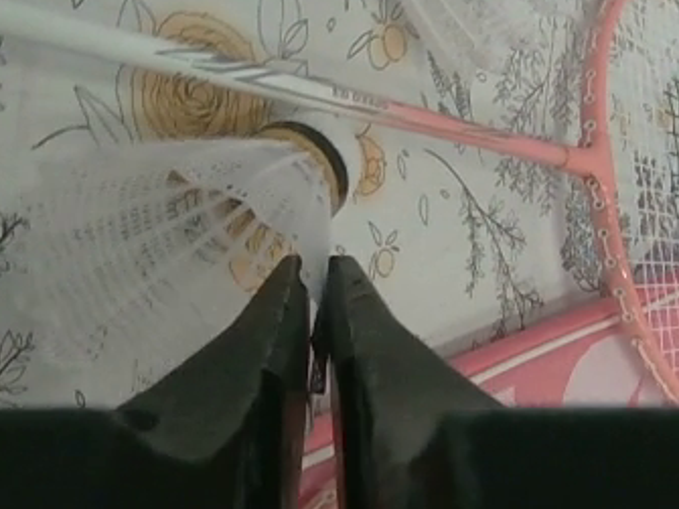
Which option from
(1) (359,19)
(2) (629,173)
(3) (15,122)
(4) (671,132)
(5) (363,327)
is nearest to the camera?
(5) (363,327)

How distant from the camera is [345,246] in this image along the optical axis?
8.55 inches

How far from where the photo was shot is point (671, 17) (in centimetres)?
36.7

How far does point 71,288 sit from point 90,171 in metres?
0.024

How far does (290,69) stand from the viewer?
19.9 cm

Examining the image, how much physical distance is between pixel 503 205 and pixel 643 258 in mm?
105

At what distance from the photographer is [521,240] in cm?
28.2

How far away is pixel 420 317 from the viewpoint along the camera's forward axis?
24.3 centimetres

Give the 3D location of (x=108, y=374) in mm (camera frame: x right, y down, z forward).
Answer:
(-48, 25, 168)

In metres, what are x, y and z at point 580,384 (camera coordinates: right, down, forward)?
(0.084, 0.044, 0.283)

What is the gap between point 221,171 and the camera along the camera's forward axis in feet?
0.564

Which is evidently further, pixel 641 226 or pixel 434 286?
pixel 641 226

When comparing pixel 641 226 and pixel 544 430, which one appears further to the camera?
pixel 641 226

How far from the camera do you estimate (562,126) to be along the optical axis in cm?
29.9

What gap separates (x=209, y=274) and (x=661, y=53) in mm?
266

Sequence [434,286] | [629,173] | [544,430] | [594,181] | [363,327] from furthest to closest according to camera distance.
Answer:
[629,173] > [594,181] > [434,286] > [363,327] > [544,430]

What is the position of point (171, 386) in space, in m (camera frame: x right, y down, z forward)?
(-0.018, 0.014, 0.087)

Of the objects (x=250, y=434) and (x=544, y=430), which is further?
(x=250, y=434)

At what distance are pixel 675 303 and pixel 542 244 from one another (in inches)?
3.22

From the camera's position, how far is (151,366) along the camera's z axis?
0.176 metres

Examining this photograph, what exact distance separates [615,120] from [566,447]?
1.049 feet

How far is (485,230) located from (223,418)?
0.199 m

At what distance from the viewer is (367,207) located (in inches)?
8.79
